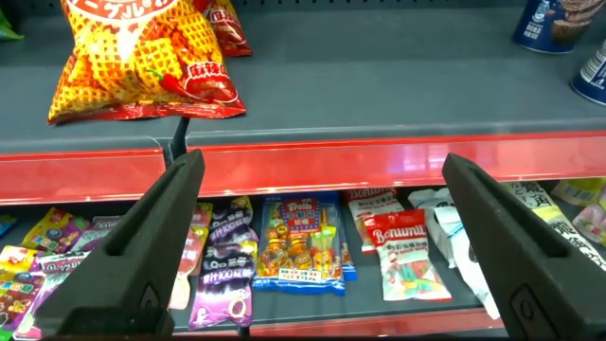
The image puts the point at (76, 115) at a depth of 24.7 centimeters.
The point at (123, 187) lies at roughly 24.2 centimeters from the camera.
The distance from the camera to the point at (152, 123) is 25.0 centimeters.
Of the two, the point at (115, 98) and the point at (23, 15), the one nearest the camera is the point at (115, 98).
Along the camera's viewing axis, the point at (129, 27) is 21.7 centimeters out.
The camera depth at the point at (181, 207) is 10.0 centimeters.
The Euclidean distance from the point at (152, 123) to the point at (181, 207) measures 17.9 centimeters.
